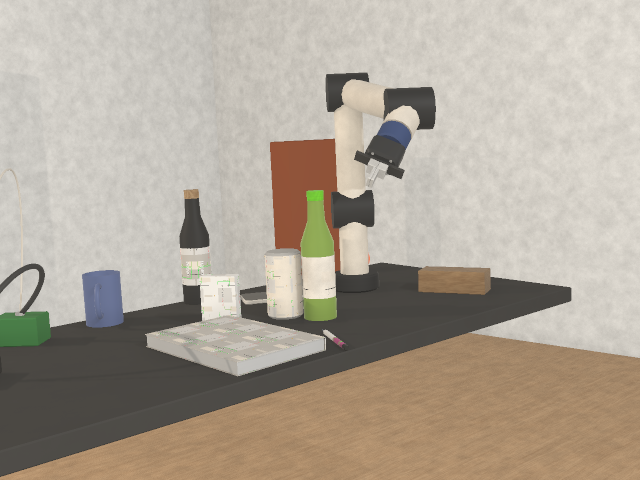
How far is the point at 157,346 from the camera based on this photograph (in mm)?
1261

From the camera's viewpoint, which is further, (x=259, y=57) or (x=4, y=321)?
(x=259, y=57)

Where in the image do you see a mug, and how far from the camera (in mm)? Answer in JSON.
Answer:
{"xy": [102, 298], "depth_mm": 1430}

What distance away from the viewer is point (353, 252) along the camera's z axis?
64.85 inches

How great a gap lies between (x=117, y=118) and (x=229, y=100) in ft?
2.57

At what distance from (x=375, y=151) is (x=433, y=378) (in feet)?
7.21

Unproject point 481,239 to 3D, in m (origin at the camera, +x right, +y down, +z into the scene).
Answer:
(0.816, -0.003, 3.985)

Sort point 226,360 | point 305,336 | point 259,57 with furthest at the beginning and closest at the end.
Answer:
point 259,57
point 305,336
point 226,360

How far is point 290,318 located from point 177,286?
3.65 metres

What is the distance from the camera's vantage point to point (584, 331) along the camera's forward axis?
12.112 ft

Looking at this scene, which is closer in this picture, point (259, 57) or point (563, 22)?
point (563, 22)

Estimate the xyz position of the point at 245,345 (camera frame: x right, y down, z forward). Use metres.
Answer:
(-0.112, 0.159, 1.185)

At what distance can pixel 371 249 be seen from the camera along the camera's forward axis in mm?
4452

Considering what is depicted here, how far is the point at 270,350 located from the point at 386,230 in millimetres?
3252

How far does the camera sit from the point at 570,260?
3691mm

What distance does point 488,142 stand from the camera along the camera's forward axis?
388.9cm

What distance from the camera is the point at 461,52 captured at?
3.92 m

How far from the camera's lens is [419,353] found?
12.355ft

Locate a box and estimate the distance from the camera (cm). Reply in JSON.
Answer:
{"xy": [220, 295], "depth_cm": 139.6}
